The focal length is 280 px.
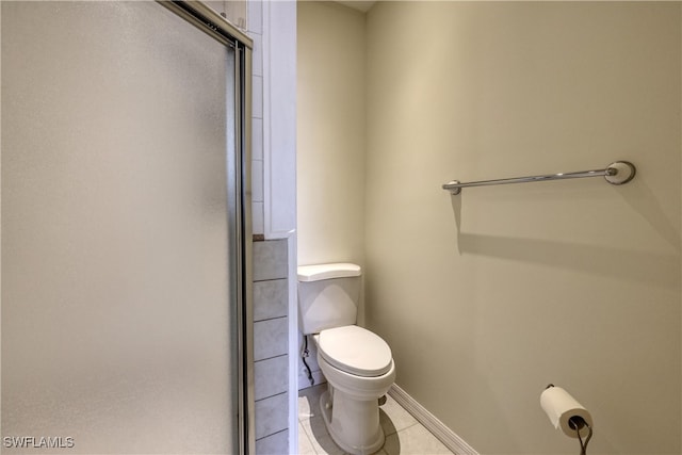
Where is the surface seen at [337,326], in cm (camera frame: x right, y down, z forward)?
(-2, 61, 174)

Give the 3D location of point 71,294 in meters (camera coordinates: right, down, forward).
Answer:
(-0.52, 0.13, 0.54)

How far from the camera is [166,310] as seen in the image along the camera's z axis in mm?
689

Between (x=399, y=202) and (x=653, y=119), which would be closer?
(x=653, y=119)

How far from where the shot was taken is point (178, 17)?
67 centimetres

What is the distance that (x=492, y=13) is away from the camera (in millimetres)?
1146

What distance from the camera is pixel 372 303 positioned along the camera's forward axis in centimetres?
194

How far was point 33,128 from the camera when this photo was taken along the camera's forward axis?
1.61ft

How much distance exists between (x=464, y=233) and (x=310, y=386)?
1.40 m

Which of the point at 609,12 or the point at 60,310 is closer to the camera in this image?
the point at 60,310

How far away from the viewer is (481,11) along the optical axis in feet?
3.91

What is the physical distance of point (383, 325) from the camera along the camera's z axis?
184 centimetres

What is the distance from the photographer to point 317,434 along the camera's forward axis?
1.48 m

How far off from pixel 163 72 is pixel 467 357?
150 centimetres

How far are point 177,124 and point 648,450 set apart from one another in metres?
1.52

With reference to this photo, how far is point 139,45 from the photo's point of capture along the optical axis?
1.99ft

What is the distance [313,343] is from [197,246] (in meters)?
1.26

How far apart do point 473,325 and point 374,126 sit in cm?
132

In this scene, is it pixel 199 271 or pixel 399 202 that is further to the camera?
pixel 399 202

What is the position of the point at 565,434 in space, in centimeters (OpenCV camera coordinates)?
(68, 63, 86)

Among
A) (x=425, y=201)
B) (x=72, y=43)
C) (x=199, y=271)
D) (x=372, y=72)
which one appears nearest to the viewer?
(x=72, y=43)

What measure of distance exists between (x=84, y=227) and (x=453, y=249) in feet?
4.27

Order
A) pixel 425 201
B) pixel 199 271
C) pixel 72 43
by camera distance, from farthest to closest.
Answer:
pixel 425 201
pixel 199 271
pixel 72 43
